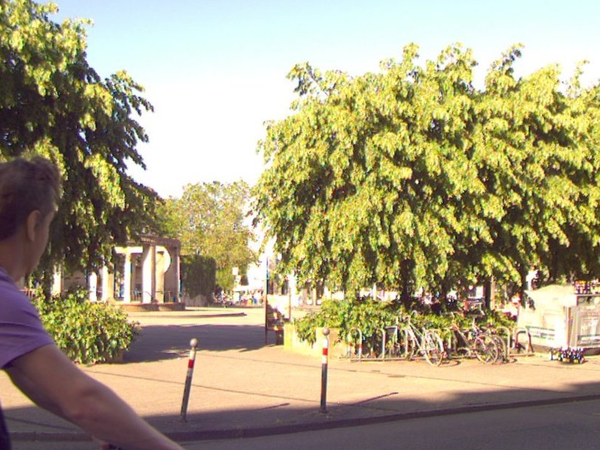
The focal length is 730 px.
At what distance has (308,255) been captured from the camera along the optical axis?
1663 centimetres

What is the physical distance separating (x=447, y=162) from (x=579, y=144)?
4.42m

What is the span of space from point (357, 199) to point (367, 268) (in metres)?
1.77

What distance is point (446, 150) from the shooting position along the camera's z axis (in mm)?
17263

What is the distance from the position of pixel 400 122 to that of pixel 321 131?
5.60 feet

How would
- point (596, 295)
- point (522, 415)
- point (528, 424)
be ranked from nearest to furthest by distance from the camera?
point (528, 424), point (522, 415), point (596, 295)

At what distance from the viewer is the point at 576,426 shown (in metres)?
8.64

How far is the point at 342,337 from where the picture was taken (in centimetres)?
1587

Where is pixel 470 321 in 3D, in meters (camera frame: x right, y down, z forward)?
(3.92, 2.17, 17.41)

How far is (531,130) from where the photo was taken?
19.1 m

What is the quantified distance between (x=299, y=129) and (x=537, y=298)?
22.7 ft

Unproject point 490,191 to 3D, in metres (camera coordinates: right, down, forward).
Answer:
(4.12, -0.67, 16.66)

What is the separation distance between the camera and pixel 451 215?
16.5 meters

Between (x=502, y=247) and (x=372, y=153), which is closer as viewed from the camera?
(x=372, y=153)

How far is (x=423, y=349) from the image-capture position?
1548cm

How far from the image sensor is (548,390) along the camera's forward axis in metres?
11.8

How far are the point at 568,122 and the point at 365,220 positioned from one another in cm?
635

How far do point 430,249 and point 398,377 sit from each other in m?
4.43

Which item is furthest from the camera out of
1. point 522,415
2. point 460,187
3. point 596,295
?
point 596,295

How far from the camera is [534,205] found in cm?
1848

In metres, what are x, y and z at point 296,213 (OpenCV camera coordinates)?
(-0.12, -0.25, 17.36)

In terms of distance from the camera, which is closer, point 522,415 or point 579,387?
point 522,415

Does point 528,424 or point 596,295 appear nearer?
point 528,424
